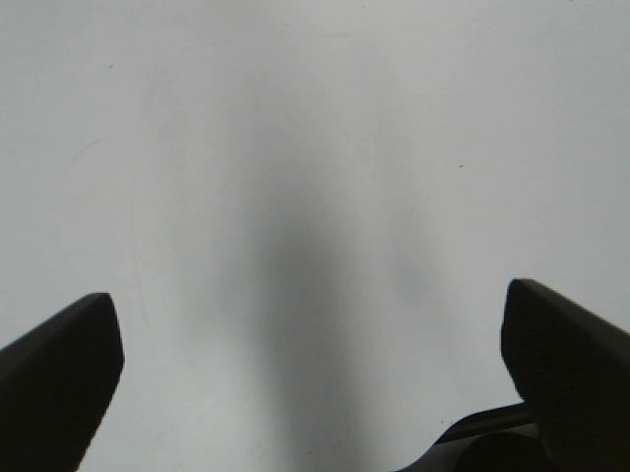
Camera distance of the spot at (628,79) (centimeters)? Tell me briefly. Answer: 35.9 centimeters, roughly.
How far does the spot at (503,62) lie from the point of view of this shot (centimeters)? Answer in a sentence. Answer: The depth is 35.0 centimeters.
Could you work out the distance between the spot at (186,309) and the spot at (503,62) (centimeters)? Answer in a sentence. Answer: It comes to 27.7 centimeters.
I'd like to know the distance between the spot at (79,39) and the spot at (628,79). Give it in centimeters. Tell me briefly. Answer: Around 38.6 centimeters, point to point.
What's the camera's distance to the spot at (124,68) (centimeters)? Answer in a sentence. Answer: It's about 32.0 centimeters away.
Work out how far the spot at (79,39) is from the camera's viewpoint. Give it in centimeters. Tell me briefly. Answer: About 31.9 centimeters.
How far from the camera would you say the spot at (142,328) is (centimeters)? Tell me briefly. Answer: Looks like 29.9 centimeters.
